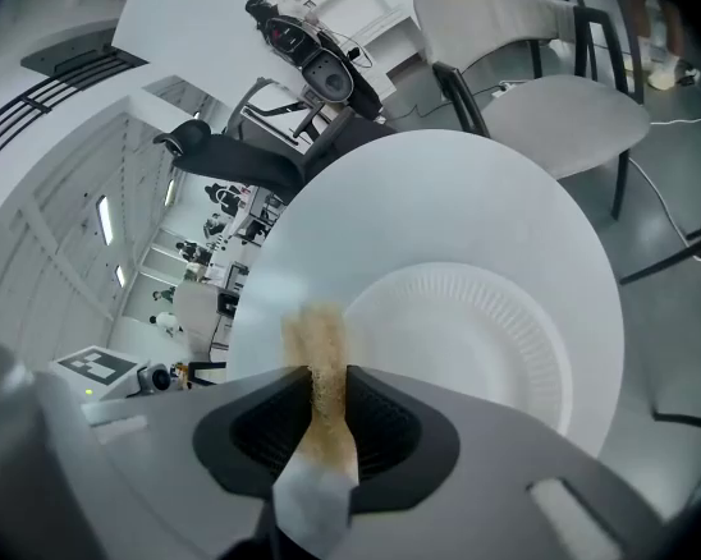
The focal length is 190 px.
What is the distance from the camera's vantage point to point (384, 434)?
0.071m

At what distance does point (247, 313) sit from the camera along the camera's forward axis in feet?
1.093

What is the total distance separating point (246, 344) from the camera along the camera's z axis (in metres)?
0.303

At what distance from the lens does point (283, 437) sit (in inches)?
2.96

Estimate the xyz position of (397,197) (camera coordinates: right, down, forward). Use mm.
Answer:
(44, -76, 170)

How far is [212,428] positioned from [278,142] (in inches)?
73.80

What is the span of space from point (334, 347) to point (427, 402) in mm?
56

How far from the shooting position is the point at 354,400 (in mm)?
94

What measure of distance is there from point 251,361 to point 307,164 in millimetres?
565

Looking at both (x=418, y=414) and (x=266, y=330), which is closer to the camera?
(x=418, y=414)

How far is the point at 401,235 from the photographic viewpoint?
15.5cm

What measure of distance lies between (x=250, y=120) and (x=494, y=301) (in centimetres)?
190.0

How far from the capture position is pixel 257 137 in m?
1.282

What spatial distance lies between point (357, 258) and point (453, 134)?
14.6cm

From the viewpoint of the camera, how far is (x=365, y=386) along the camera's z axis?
85mm

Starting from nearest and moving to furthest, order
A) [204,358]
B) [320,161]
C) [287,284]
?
[287,284] → [320,161] → [204,358]

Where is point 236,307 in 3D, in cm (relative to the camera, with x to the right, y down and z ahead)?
(-46.8, 11.5, 71.5)

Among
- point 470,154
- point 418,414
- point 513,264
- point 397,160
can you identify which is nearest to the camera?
point 418,414

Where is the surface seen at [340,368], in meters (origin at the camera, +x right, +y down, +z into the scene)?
(-0.005, 0.050, 0.103)

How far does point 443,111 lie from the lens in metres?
1.045

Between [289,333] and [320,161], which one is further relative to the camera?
[320,161]

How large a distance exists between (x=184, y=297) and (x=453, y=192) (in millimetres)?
1134

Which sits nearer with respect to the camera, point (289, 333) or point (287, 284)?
point (289, 333)
